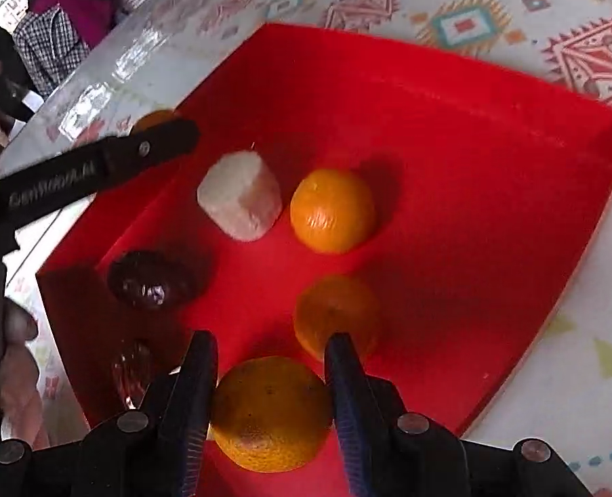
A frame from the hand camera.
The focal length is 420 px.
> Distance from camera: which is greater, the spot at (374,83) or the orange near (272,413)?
spot at (374,83)
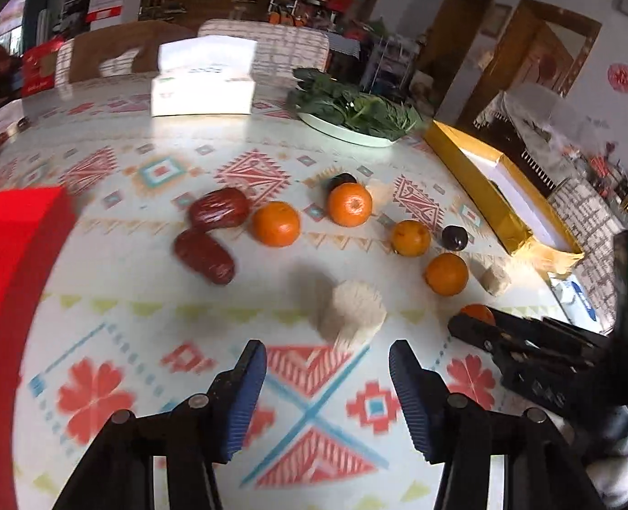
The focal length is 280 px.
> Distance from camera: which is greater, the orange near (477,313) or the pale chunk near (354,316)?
orange
